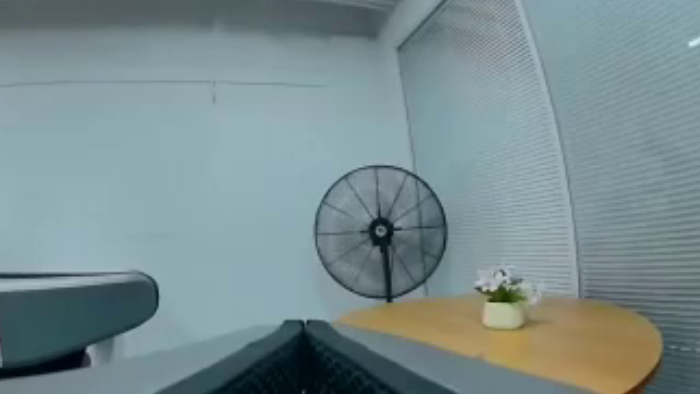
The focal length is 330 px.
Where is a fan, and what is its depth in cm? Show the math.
Position in the image: (381, 227)
Opposite edges: (334, 278), (427, 186)
Apparent span = √((427 − 334)² + (278 − 186)²) = 131 px
Physical span ≈ 78.8 cm
Depth = focal length × physical span / apparent span = 330 × 78.8 / 131 = 198.5 cm
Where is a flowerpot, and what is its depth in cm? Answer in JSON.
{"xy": [498, 316], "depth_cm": 81.9}
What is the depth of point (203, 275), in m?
1.957
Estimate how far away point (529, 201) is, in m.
1.286
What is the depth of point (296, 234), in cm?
213.4
